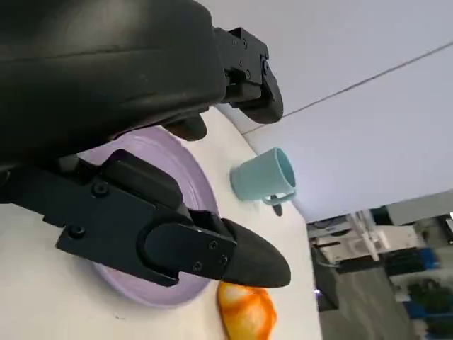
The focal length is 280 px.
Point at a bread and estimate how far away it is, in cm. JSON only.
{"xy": [244, 314], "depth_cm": 33.7}
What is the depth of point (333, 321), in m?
2.510
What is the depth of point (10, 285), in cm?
18.4
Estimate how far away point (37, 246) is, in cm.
20.6
